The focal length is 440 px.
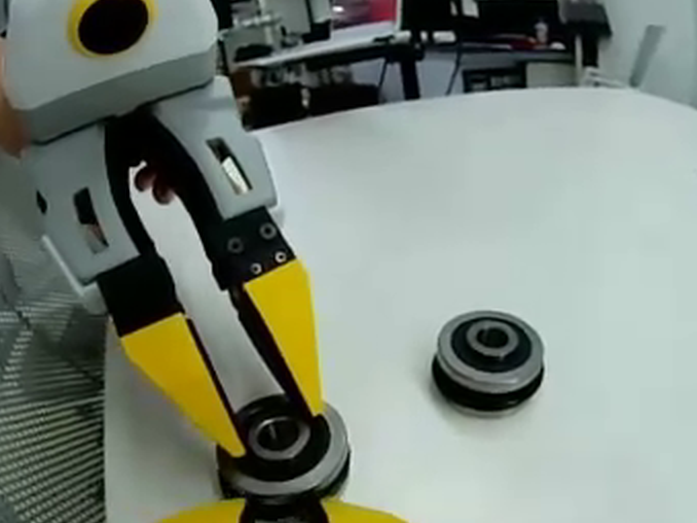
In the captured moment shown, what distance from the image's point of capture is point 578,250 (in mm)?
244

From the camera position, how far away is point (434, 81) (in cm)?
190.4

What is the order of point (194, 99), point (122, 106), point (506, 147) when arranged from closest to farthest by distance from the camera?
point (122, 106), point (194, 99), point (506, 147)

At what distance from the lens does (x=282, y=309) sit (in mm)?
134

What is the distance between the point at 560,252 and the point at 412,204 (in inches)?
4.57

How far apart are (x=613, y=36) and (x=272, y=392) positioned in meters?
2.465

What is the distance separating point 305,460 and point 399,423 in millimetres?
43

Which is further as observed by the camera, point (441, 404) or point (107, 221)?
point (441, 404)

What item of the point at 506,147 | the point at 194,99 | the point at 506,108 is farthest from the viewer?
the point at 506,108

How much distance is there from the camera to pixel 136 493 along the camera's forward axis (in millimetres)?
124

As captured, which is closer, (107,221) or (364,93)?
(107,221)

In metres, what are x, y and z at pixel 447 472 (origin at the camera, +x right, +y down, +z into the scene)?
(0.034, 0.068, 0.128)

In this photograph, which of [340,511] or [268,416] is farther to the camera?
[268,416]

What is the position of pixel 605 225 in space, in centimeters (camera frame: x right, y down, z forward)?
(18.4, -2.7, 27.0)

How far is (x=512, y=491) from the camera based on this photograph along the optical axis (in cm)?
11.8

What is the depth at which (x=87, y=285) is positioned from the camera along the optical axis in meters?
0.117

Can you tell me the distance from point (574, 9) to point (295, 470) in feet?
8.207

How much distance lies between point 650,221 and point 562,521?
259 mm

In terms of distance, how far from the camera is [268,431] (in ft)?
0.423

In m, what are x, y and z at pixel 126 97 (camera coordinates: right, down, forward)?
(-0.066, -0.052, 0.114)

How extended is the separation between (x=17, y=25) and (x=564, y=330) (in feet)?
0.761

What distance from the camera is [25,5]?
0.073m

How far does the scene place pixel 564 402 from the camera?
0.147m
